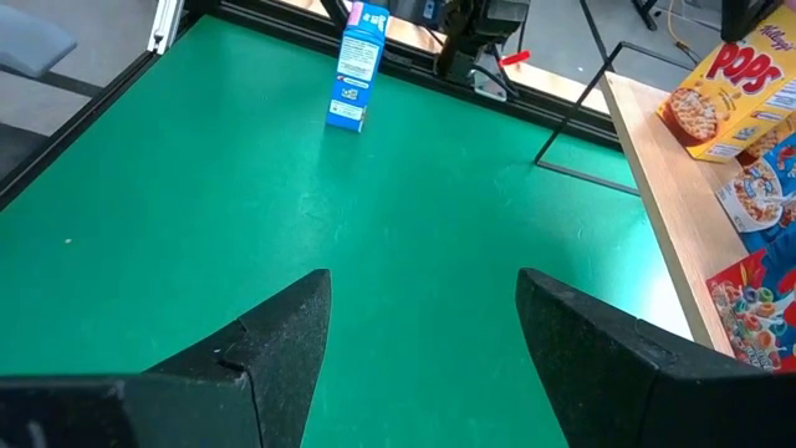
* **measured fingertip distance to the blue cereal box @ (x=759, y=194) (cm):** 35
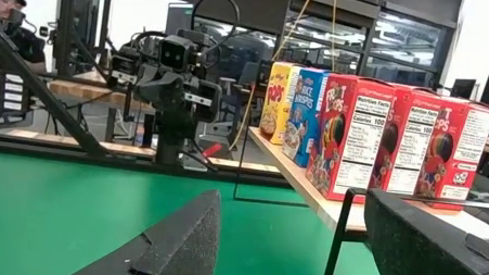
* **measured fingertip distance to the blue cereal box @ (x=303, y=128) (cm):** 37
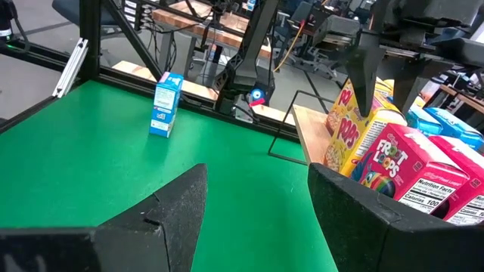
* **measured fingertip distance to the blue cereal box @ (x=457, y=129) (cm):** 35
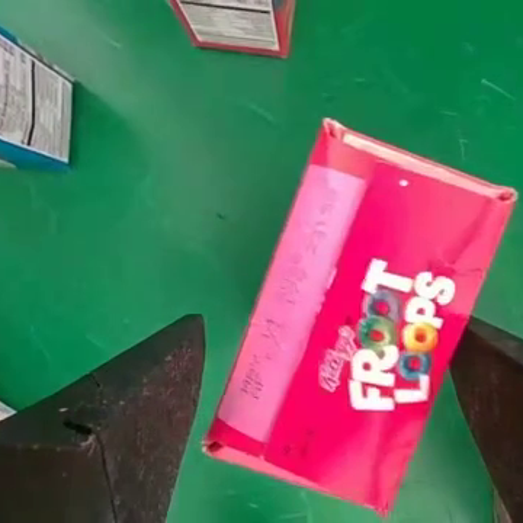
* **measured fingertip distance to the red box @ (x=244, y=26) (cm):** 13
